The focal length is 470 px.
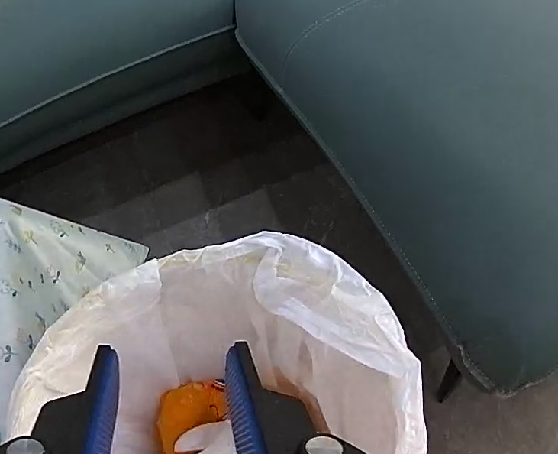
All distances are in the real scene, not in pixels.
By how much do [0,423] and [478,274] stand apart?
1.396 feet

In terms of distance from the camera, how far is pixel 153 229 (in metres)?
0.94

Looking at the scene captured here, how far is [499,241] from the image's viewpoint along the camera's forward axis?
0.42 m

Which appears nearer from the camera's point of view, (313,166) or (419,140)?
(419,140)

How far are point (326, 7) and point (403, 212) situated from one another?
341 millimetres

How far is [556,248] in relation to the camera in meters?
0.40

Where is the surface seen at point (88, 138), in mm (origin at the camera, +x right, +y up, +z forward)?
(-475, 229, 1117)

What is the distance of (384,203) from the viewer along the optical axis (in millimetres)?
526

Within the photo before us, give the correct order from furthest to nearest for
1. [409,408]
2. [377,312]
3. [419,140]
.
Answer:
[419,140] > [377,312] > [409,408]

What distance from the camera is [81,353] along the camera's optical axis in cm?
30.1

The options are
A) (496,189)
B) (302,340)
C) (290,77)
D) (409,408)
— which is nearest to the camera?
(409,408)

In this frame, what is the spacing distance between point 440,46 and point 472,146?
167mm

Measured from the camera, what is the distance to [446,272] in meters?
0.45

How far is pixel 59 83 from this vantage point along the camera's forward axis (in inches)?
28.88

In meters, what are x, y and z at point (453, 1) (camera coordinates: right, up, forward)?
(0.269, 0.318, 0.600)

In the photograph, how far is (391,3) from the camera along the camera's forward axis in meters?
0.62

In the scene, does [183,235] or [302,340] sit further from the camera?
[183,235]

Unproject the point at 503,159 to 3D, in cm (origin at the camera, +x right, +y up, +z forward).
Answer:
(23.4, 6.9, 44.5)

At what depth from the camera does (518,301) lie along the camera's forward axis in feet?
1.30

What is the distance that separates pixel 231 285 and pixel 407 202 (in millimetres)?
243

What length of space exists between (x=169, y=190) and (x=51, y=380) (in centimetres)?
74.6

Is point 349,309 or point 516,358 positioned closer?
point 349,309

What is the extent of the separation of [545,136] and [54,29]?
78.6 cm
